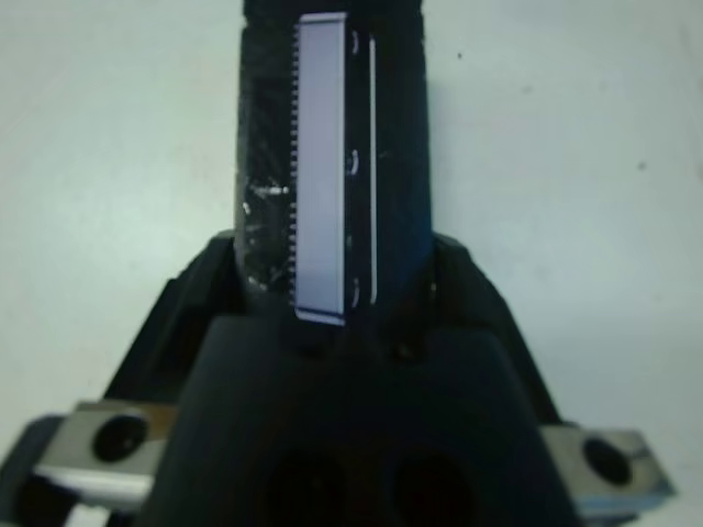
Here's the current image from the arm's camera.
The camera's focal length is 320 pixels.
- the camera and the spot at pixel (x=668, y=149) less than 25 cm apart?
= yes
